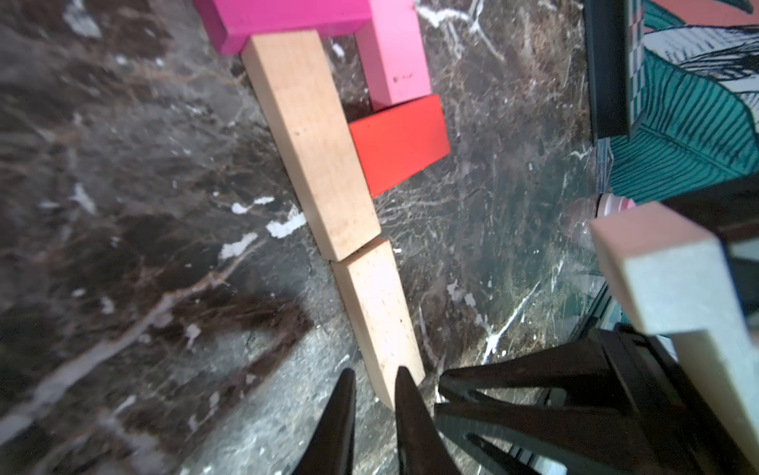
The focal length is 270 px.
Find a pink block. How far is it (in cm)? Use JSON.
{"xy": [235, 20], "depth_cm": 7.8}
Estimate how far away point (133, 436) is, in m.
0.079
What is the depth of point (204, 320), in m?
0.089
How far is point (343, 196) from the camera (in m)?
0.104
